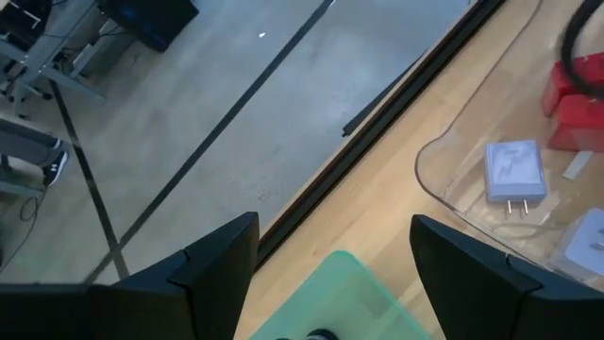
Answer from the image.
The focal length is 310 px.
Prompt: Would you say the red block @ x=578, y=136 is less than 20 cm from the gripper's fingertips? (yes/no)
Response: no

